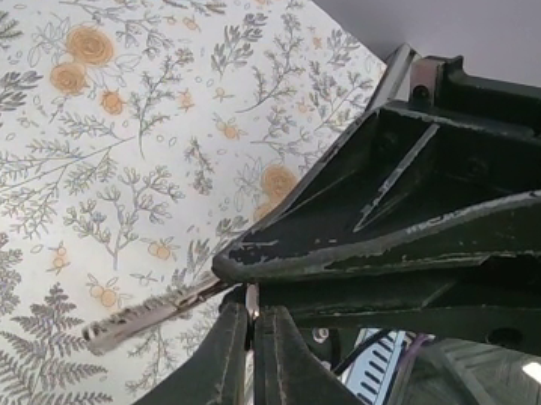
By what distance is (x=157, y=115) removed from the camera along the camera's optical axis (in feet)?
1.666

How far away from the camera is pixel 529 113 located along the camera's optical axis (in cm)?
17.8

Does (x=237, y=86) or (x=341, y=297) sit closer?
(x=341, y=297)

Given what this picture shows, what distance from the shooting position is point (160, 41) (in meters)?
0.542

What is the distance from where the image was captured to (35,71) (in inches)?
18.43

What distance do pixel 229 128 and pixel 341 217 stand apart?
15.14 inches

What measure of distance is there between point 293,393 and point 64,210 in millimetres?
381

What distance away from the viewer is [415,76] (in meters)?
0.192

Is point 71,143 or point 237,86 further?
point 237,86

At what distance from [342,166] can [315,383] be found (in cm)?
10.4

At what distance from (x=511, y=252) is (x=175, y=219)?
13.87 inches

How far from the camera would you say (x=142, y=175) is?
475 millimetres

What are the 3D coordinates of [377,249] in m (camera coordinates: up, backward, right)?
(-0.012, -0.151, 0.028)

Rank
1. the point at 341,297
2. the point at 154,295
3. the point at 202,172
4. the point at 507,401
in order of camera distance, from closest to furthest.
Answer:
the point at 341,297, the point at 154,295, the point at 202,172, the point at 507,401

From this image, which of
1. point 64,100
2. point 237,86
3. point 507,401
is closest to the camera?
point 64,100

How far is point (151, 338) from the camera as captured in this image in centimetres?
42.3

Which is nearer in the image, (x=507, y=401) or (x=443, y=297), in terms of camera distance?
(x=443, y=297)

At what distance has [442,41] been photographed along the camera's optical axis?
707 millimetres

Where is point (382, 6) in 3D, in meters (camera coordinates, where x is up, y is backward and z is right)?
(0.228, -0.703, 0.130)

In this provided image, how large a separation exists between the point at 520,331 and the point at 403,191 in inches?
2.02

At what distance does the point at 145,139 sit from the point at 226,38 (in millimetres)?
154

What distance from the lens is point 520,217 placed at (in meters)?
0.146

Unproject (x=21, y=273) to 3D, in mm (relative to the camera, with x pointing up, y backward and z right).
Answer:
(-49, -398, -171)
